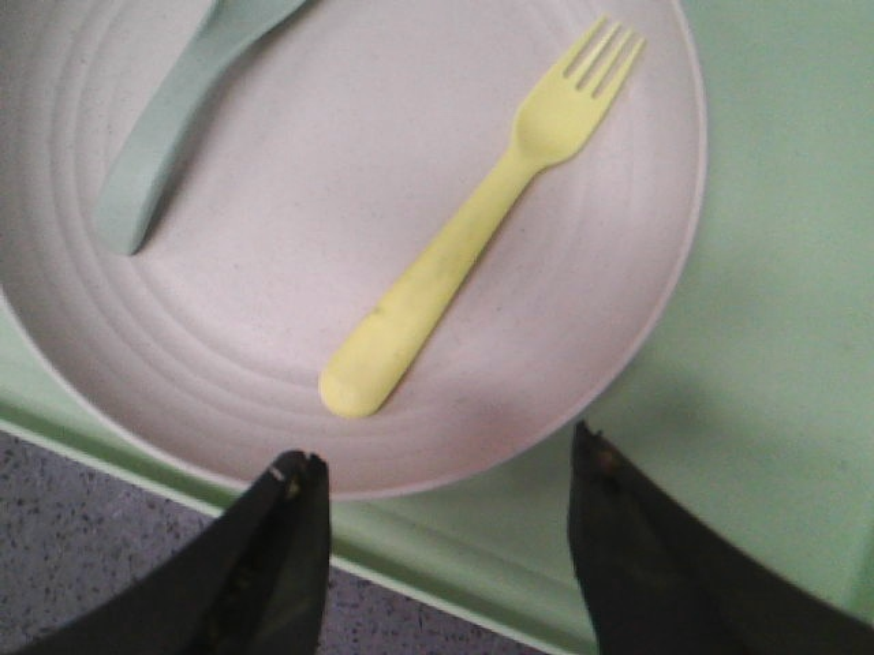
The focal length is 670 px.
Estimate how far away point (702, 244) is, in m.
0.240
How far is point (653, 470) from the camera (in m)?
0.231
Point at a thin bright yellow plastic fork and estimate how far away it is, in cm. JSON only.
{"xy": [563, 109], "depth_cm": 23.3}
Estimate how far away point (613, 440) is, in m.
0.231
